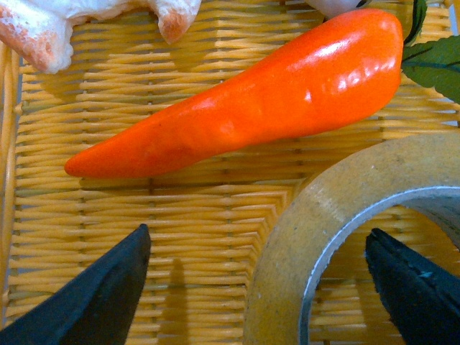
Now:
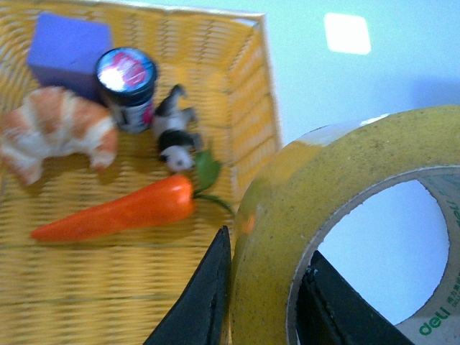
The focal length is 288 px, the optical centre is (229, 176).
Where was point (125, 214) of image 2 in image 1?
[244, 110]
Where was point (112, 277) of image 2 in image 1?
[225, 243]
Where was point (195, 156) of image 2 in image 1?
out of view
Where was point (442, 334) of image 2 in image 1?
out of view
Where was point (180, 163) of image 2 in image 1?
out of view
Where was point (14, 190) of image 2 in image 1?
[33, 93]
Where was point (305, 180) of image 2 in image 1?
moved
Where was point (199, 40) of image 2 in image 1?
out of view
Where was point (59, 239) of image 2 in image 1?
[117, 174]
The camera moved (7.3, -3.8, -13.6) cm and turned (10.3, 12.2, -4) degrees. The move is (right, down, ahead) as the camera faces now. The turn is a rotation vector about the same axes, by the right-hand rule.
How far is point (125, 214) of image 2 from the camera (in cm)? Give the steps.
In image 1: (244, 110)
Lens distortion: small
Corrected for the turn = (244, 110) rotated by (-10.3, -12.2, 4) degrees = (185, 162)
Parallax in x = 185 − 125 = 60 px
Pixels from centre = 185 − 229 = -44 px
Depth = (focal length × move right − pixels from centre × move ahead) / parallax = (288 × 7.3 − (-44) × (-13.6)) / 60 = (2102.4 − 598.4) / 60 = 1504 / 60 = 25.1 cm
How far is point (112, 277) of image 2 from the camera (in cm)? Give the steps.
In image 1: (225, 243)
Lens distortion: small
Corrected for the turn = (225, 243) rotated by (-10.3, -12.2, 4) degrees = (153, 301)
Parallax in x = 153 − 112 = 41 px
Pixels from centre = 153 − 229 = -76 px
Depth = (focal length × move right − pixels from centre × move ahead) / parallax = (288 × 7.3 − (-76) × (-13.6)) / 41 = (2102.4 − 1033.6) / 41 = 1068.8 / 41 = 26.1 cm
